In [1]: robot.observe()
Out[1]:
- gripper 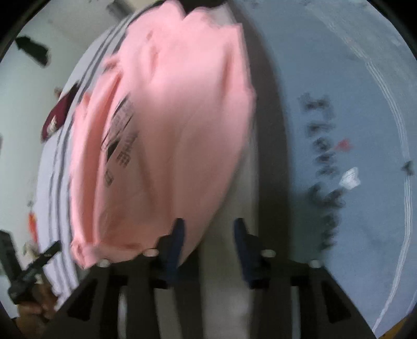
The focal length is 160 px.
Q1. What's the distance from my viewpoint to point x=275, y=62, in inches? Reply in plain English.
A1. Roughly 8.4 in from the viewpoint.

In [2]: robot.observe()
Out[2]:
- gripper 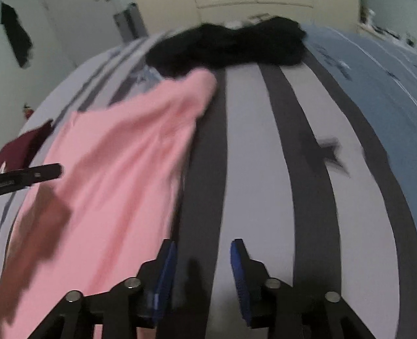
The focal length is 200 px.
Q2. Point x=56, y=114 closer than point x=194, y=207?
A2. no

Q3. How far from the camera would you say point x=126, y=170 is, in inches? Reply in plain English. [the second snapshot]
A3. Its depth is about 8.3 in.

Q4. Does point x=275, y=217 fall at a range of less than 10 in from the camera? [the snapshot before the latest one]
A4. yes

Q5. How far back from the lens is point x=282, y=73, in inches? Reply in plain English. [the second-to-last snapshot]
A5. Somewhere near 8.2 in.

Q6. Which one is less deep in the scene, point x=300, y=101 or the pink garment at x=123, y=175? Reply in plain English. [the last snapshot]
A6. It's the pink garment at x=123, y=175.

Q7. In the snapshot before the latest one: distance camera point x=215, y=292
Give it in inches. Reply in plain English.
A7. Around 7.6 in.

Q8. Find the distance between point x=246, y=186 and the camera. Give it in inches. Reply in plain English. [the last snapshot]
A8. It's 7.0 in away.

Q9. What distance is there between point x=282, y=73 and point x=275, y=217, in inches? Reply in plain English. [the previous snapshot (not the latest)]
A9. Approximately 9.1 in.

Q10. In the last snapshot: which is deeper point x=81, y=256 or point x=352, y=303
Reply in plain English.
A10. Probably point x=81, y=256.

